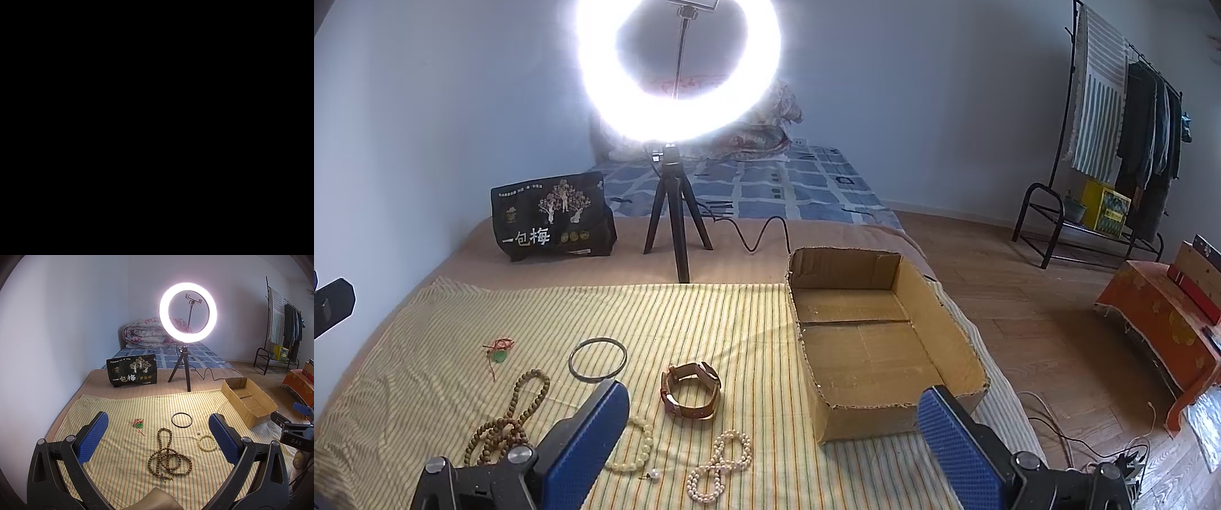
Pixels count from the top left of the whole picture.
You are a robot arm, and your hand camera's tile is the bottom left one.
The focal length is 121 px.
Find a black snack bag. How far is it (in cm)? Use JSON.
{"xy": [132, 370], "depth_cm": 54.7}
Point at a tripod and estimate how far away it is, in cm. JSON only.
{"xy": [186, 367], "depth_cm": 52.8}
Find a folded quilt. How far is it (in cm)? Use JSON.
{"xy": [144, 333], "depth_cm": 120.4}
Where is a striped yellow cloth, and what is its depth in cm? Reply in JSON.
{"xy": [121, 451], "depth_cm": 27.8}
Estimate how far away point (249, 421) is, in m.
0.304
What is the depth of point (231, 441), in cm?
6.4
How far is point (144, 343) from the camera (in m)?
1.247
